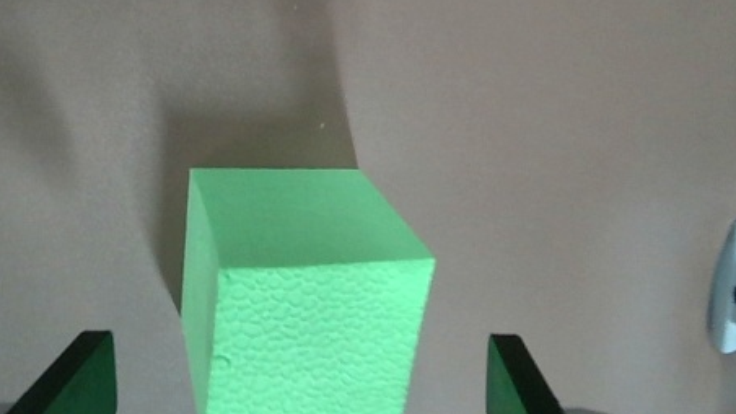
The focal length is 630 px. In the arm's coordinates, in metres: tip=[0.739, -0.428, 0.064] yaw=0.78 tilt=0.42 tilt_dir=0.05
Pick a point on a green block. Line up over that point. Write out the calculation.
Green block: at (308, 277)
Going straight down, the gripper lands at: (296, 358)
Error right in the picture ≈ 0.004 m
Error up in the picture ≈ 0.024 m
Picture right, in the arm's axes = (cos(yaw), sin(yaw)) = (cos(0.78), sin(0.78)) = (0.711, 0.703)
Picture up, in the arm's axes = (-sin(yaw), cos(yaw)) = (-0.703, 0.711)
Move = error right × picture right + error up × picture up = 0.004 × (0.711, 0.703) + 0.024 × (-0.703, 0.711) = (-0.014, 0.020) m
New position = tip + move = (0.739, -0.428) + (-0.014, 0.020) = (0.725, -0.408) m
Distance to move = √((-0.014)² + 0.020²) = 0.024 m
Already lined up (within 0.02 m)? 0.024 ≥ 0.02, so no
